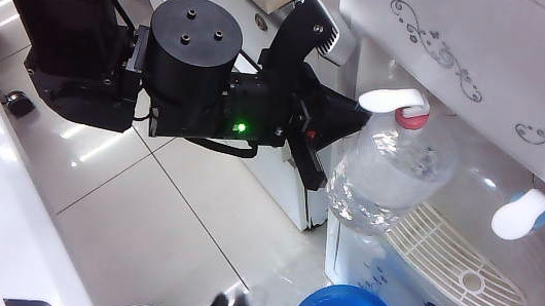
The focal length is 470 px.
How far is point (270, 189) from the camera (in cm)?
113.9
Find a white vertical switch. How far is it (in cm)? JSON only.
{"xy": [388, 99], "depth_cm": 33.6}
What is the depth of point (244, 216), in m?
1.193
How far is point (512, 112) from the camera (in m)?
0.276
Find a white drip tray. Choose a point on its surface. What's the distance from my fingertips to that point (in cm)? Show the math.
Where the fingertips would meet: at (226, 301), depth ≈ 9.6 cm
White drip tray: at (455, 261), depth ≈ 48.4 cm
Ahead = object depth - fingertip depth = 48.4 - 9.6 = 38.8 cm
Right of the fingertips ≈ 19.9 cm
Down from the fingertips ≈ 10.9 cm
Straight-line distance = sqrt(ahead^2 + right^2 + down^2) = sqrt(38.8^2 + 19.9^2 + 10.9^2) = 44.9 cm
